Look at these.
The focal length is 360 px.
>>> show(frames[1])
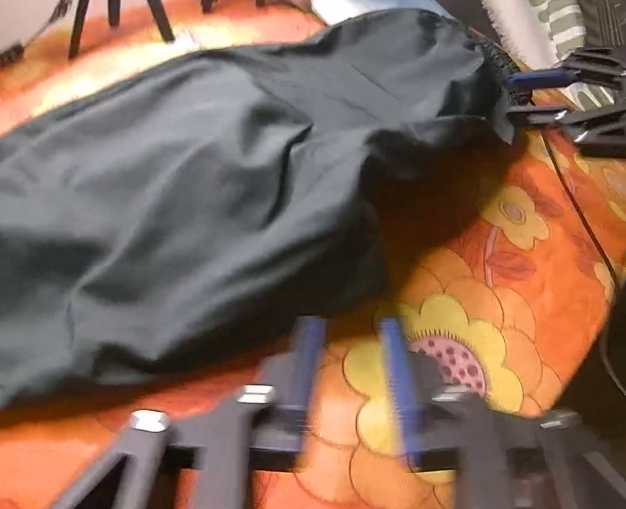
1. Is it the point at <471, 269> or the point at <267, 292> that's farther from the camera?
The point at <471, 269>
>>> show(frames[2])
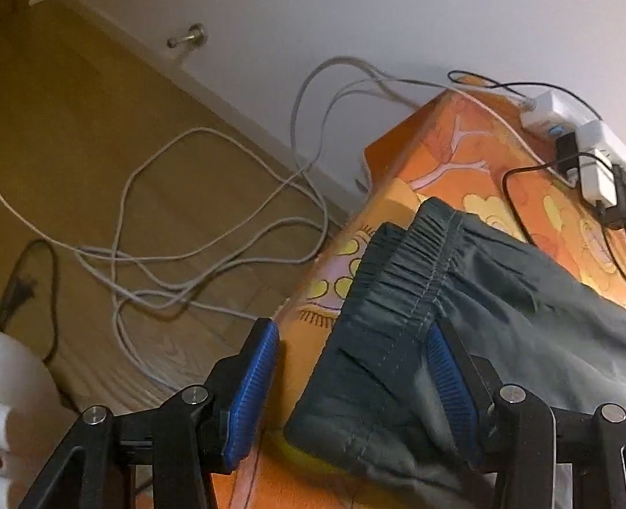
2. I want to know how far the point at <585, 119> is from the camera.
27 centimeters
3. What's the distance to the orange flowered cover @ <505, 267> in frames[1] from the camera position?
20 centimeters
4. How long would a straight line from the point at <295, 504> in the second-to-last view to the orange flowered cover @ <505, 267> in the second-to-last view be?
18 centimeters
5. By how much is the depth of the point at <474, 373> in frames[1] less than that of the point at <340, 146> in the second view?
39 centimeters
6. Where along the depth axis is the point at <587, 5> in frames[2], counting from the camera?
22 centimeters
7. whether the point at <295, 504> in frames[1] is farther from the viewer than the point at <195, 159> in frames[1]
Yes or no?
No
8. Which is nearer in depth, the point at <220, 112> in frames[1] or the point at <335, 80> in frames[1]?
The point at <220, 112> in frames[1]
